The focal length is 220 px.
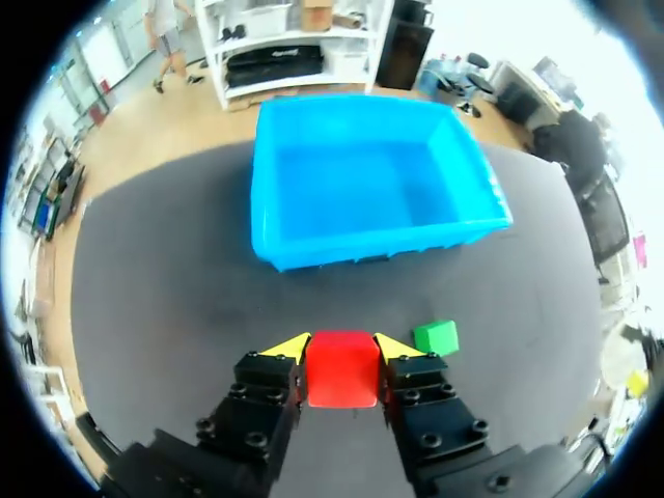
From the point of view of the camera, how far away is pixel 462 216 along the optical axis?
22.7cm

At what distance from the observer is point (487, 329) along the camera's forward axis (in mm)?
201

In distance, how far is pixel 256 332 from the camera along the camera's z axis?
18.3 centimetres

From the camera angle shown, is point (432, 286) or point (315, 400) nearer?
point (315, 400)

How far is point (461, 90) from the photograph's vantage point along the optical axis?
1222 millimetres

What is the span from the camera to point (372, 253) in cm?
19.3

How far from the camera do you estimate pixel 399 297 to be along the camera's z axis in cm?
20.4

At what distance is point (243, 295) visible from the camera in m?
0.192

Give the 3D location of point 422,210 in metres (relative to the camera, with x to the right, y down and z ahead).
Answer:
(0.091, -0.050, 0.232)

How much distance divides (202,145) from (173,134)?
1.406ft

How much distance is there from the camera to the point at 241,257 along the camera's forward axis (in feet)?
0.665

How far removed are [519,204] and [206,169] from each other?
471mm

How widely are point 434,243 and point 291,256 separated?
0.131 metres

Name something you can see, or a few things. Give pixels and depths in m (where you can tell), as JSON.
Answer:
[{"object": "blue plastic box", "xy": [279, 244]}, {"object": "red cube", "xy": [342, 367], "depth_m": 0.084}]

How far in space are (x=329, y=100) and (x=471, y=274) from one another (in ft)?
0.804

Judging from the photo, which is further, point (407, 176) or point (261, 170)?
point (407, 176)

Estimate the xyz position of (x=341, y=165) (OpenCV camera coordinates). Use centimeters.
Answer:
(0.0, -10.1, 23.6)

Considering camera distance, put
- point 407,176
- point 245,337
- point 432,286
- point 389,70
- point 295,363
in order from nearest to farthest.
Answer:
point 295,363 < point 245,337 < point 432,286 < point 407,176 < point 389,70
